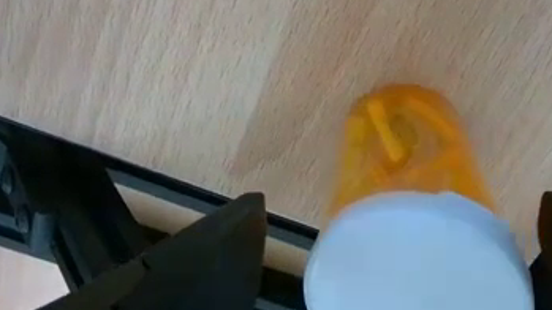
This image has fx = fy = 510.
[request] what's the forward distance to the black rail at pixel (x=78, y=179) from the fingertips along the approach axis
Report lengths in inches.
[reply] 2.3 inches
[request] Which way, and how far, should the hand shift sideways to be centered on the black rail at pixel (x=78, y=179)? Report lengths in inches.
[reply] left by 4.0 inches
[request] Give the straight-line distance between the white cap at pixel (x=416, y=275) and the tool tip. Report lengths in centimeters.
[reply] 1.7 centimeters
